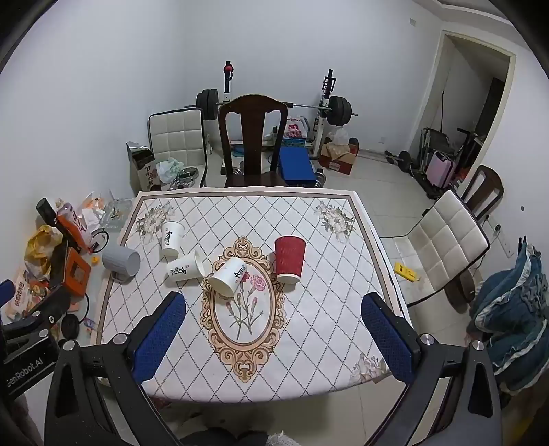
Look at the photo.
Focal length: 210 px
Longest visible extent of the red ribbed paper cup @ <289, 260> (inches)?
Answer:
Around 4.9 inches, longest side.
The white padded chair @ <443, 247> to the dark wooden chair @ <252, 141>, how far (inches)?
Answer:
It's about 49.0 inches.
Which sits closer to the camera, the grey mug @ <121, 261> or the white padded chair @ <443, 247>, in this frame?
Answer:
The grey mug is closer to the camera.
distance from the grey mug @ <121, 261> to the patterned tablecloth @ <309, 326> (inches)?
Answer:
20.4 inches or so.
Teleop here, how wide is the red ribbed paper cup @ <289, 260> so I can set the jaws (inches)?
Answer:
Approximately 2.9 inches.
